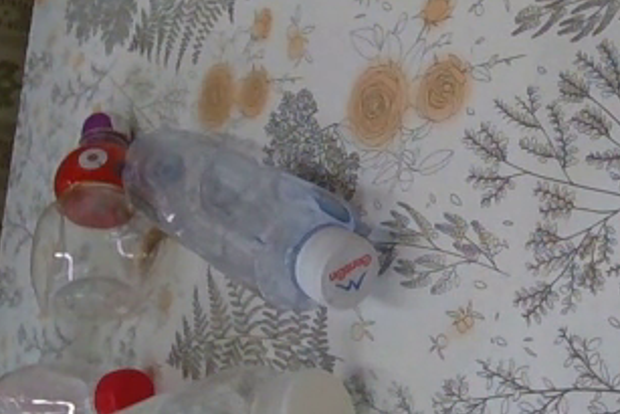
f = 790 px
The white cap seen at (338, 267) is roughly 34 millimeters across.
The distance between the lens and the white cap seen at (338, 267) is 319 millimeters.
